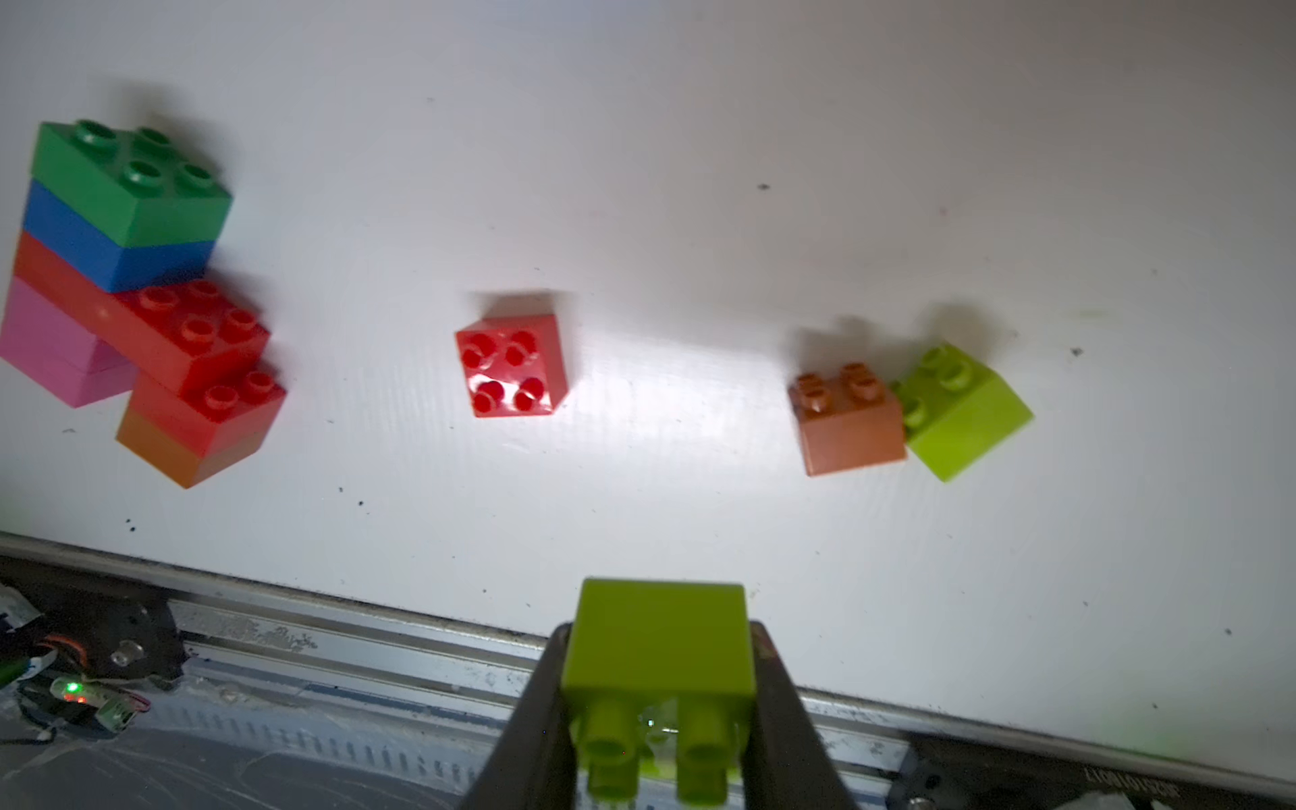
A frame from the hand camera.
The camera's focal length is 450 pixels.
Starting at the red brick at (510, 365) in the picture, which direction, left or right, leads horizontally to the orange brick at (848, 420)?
right
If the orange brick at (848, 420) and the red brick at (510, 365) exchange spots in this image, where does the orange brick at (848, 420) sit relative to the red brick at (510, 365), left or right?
left
